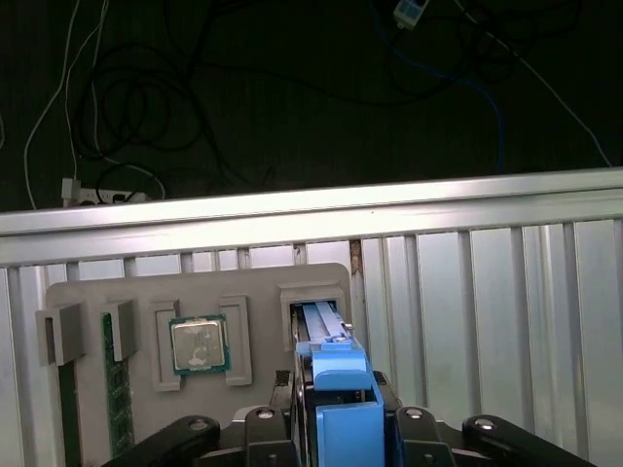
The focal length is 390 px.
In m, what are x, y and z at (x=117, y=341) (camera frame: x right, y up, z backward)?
(-0.121, -0.064, -0.238)

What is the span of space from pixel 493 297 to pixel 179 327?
0.730ft

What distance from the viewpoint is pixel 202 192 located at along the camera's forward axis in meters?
1.096

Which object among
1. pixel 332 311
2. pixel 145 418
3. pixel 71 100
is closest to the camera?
pixel 332 311

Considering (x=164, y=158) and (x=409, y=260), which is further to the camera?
(x=164, y=158)

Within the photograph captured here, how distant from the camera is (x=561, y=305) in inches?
11.21

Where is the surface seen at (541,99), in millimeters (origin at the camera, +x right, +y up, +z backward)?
(694, 420, -1149)

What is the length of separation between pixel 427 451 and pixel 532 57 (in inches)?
53.81

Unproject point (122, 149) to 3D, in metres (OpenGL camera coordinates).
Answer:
(-0.539, 0.255, -1.089)

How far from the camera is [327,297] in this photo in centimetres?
23.1

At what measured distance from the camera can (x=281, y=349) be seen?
266 mm

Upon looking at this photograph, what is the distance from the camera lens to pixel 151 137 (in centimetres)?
109.1

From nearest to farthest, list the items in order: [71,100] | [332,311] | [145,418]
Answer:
[332,311], [145,418], [71,100]

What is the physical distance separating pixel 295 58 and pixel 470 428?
3.794 feet

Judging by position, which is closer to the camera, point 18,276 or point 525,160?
point 18,276

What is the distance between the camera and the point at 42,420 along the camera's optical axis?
0.267 metres

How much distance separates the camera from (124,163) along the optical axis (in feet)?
3.570

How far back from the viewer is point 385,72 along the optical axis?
1.122 m

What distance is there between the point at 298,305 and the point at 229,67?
103.6 centimetres

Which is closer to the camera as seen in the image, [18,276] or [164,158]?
[18,276]

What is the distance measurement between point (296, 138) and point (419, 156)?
364 millimetres

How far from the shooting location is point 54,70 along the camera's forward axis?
1.086m

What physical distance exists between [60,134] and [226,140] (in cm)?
47.1
